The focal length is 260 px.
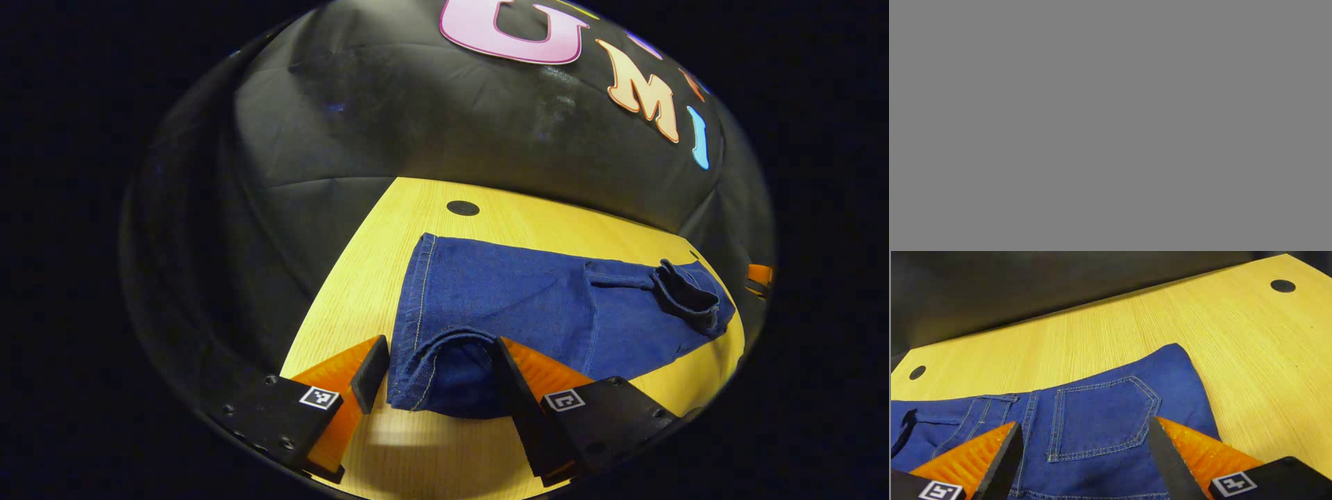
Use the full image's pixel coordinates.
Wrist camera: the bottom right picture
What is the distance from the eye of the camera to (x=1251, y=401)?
28.6 centimetres

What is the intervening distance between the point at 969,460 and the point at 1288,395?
33.7 cm

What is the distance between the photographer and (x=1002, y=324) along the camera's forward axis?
0.553 m

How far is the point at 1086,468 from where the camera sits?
253mm

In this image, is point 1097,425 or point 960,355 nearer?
point 1097,425

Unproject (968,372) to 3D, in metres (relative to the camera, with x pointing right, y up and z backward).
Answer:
(-0.272, -0.005, -0.437)

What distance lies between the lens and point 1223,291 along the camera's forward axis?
1.536ft

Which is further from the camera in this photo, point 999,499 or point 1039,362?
point 1039,362

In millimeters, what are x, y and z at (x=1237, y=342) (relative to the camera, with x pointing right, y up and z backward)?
(198, 47, -362)

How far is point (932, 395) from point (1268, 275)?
77.4 cm

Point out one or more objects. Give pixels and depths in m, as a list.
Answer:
- table (1287, 366): 0.300 m

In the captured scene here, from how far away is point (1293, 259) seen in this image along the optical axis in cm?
48.9

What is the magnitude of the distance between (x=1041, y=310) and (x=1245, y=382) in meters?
0.447

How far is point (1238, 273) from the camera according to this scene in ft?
1.656

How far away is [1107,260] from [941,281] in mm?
370

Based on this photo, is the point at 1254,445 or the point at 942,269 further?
the point at 942,269

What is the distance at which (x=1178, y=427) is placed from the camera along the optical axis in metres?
0.150

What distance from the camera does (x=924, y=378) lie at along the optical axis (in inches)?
17.53
